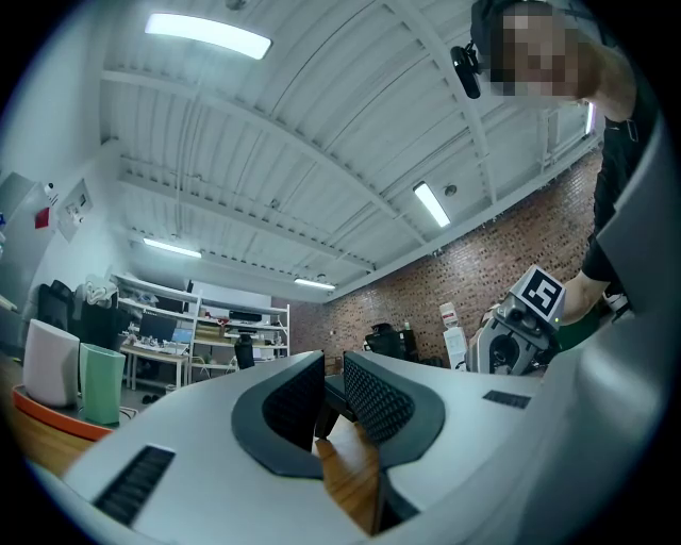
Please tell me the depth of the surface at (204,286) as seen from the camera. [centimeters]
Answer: 388.3cm
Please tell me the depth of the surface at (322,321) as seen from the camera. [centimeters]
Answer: 530.1cm
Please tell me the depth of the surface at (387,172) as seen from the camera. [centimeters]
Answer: 202.2cm
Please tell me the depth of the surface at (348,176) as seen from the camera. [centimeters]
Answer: 187.6cm
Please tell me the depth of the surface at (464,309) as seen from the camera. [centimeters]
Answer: 274.0cm
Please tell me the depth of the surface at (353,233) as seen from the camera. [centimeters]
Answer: 314.4cm
